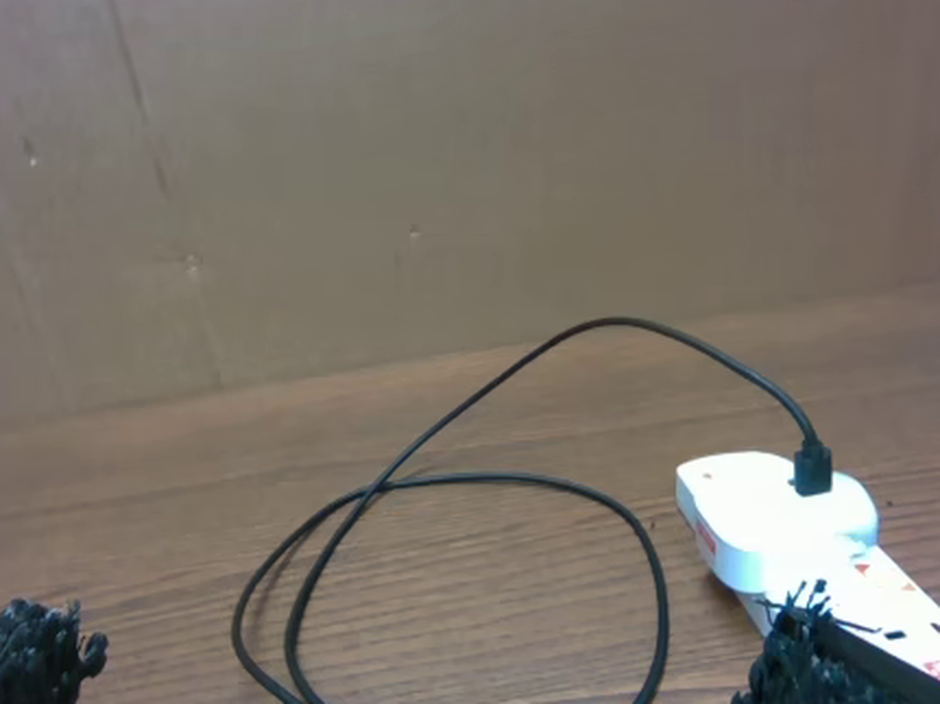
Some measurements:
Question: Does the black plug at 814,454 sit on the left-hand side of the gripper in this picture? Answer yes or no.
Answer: no

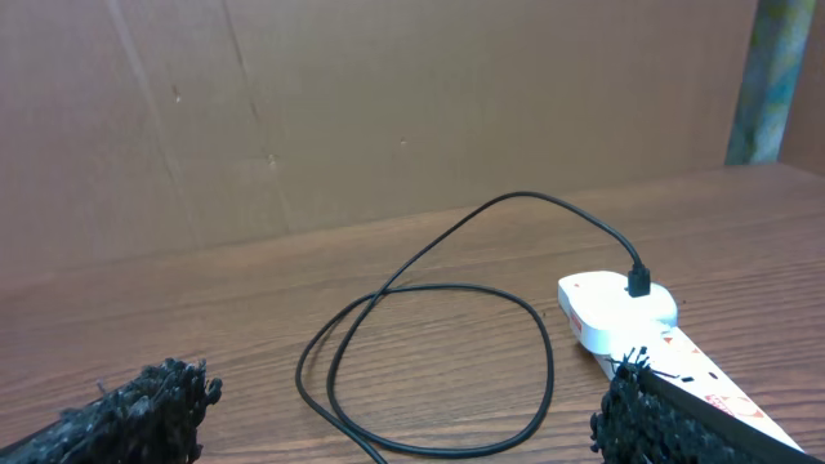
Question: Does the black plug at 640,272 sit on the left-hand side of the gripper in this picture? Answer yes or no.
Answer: no

